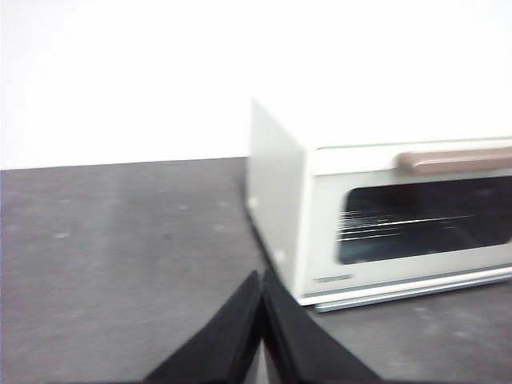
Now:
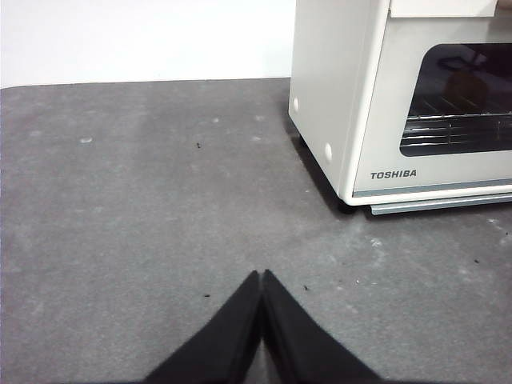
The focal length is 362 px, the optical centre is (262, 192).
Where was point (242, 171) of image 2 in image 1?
[207, 265]
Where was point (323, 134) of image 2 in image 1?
[277, 240]
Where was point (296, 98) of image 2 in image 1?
[254, 197]
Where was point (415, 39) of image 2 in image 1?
[339, 188]
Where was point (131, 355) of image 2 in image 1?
out of view
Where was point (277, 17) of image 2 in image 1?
[237, 108]
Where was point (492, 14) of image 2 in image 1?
[394, 167]
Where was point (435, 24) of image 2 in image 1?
[352, 178]
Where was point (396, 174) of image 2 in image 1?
[334, 278]
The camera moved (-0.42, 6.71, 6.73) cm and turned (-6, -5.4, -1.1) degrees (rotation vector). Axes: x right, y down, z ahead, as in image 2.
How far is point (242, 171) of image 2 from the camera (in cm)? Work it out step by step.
Match in image 1: (207, 265)
Lens distortion: small
Corrected for the turn = (207, 265) rotated by (6, 5.4, 1.1) degrees = (241, 225)
Parallax in y = 225 - 171 = 54 px
Pixels from centre = 225 - 192 = 33 px
Depth = (focal length * move down - pixels from centre * move ahead) / parallax = (362 * 6.71 - 33 * 6.73) / 54 = (2429.02 - 222.09) / 54 = 2206.93 / 54 = 40.9 cm
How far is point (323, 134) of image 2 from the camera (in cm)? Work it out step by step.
Match in image 1: (277, 240)
Lens distortion: small
Corrected for the turn = (277, 240) rotated by (6, 5.4, 1.1) degrees = (311, 203)
Parallax in y = 203 - 134 = 69 px
Pixels from centre = 203 - 192 = 11 px
Depth = (focal length * move down - pixels from centre * move ahead) / parallax = (362 * 6.71 - 11 * 6.73) / 69 = (2429.02 - 74.03) / 69 = 2354.99 / 69 = 34.1 cm
